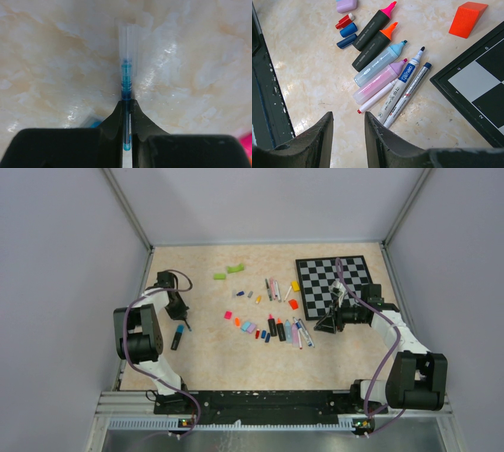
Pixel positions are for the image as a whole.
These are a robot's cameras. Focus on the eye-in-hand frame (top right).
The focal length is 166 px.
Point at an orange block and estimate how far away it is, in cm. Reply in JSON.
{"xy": [466, 19], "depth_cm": 20.8}
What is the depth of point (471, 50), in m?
0.20
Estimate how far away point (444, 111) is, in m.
0.22
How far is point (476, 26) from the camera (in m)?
0.21
